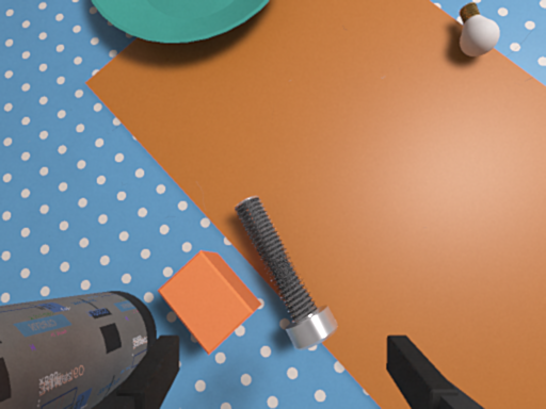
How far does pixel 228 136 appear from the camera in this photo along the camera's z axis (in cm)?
25.0

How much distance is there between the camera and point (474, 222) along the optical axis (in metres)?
0.22

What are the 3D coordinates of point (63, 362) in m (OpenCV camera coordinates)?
(-0.092, 0.070, 0.140)

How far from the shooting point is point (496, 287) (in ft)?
0.70

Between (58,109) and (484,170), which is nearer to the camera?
(484,170)

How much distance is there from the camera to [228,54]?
264 millimetres

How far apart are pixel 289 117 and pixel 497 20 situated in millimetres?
181

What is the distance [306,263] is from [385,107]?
13.3 cm

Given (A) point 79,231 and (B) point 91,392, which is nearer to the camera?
(B) point 91,392

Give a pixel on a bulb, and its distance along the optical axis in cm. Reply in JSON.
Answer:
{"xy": [477, 31], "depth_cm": 22.5}

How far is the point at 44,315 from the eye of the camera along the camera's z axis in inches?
5.86

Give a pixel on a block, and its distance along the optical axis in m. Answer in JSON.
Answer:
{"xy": [209, 298], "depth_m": 0.187}

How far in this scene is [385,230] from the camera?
8.91 inches

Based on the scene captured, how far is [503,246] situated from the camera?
21.8 centimetres

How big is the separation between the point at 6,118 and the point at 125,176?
123 mm

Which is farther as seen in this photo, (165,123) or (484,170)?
(165,123)

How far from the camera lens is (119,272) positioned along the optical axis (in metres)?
0.24

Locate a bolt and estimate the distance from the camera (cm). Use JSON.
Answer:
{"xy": [298, 300], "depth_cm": 20.1}

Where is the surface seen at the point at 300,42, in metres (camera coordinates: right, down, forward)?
(0.022, -0.133, 0.260)

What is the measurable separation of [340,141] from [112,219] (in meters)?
0.19
